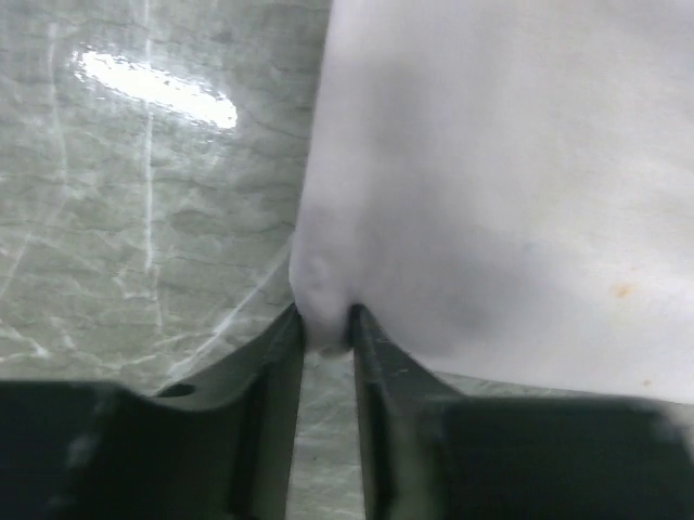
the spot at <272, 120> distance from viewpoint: 5 inches.
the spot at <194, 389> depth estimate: 3 inches.
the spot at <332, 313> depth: 6 inches.
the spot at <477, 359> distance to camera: 6 inches.
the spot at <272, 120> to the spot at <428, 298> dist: 3 inches.
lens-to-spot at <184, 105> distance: 4 inches.
